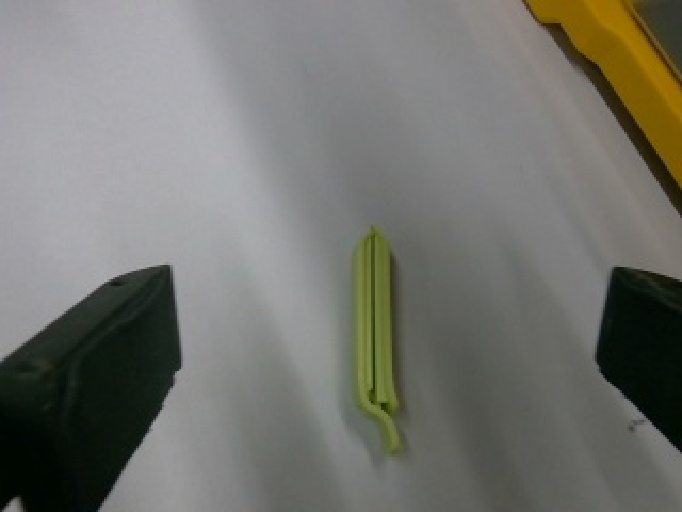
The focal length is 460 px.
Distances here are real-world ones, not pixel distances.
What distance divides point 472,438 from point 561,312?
0.178 feet

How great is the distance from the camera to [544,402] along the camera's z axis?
0.486 feet

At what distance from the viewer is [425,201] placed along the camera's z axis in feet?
0.547

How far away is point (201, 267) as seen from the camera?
14.8 cm

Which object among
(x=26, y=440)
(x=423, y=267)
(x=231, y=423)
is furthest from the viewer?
(x=423, y=267)

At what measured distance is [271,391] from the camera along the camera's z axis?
0.139 metres

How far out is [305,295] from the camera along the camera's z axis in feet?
0.492

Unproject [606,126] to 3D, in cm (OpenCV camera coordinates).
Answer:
(11.0, -5.3, 18.8)

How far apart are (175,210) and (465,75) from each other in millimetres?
125

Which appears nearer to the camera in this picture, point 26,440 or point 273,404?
point 26,440

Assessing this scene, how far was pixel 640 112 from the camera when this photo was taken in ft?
0.580

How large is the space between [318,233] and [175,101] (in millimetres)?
71

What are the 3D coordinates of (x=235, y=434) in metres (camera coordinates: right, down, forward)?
(-0.030, 0.051, 0.134)

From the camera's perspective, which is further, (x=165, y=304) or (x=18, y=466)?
(x=165, y=304)

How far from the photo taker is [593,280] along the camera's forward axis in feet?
0.540

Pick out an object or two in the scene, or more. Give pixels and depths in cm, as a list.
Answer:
- slim green plastic clip [376,325]: 13.8 cm

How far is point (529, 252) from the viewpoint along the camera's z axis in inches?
6.49

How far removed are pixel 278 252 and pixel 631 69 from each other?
15.1 centimetres
